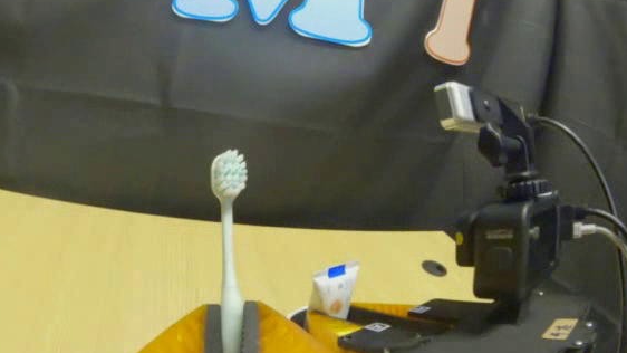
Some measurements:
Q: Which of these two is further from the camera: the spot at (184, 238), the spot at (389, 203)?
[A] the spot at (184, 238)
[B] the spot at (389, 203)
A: [B]
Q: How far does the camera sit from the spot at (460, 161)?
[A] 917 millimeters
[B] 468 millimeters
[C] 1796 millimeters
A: [A]
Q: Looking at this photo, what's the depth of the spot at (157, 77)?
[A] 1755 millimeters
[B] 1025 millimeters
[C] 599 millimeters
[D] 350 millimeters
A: [C]
